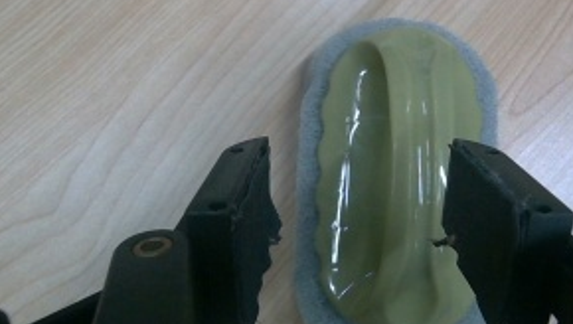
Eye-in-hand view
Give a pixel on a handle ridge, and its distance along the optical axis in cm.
[396, 168], 13.2 cm
